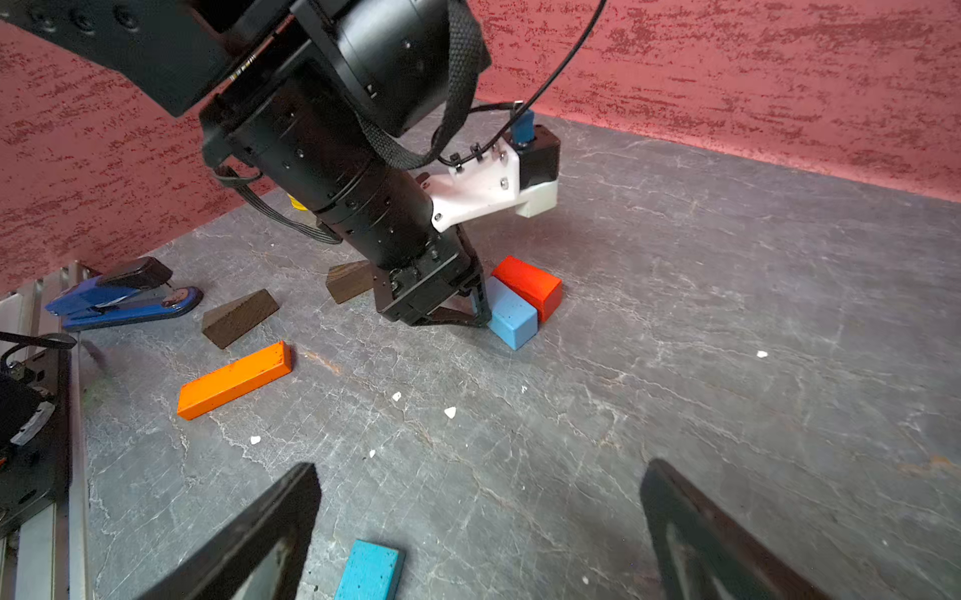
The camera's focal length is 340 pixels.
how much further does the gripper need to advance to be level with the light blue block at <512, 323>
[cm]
17.5 centimetres
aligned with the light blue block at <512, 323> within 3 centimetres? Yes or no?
No
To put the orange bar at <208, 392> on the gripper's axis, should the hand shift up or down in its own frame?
Down
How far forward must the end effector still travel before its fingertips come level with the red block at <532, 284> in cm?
20.8 centimetres
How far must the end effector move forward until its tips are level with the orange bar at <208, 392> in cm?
15.9 centimetres
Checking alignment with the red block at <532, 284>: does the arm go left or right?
Right
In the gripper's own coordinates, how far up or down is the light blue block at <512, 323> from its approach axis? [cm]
5.6 centimetres down
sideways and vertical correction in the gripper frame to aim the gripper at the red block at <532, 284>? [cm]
4.8 centimetres right / 3.8 centimetres down
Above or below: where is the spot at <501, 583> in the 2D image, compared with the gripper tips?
Below
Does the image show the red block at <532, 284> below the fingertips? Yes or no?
No
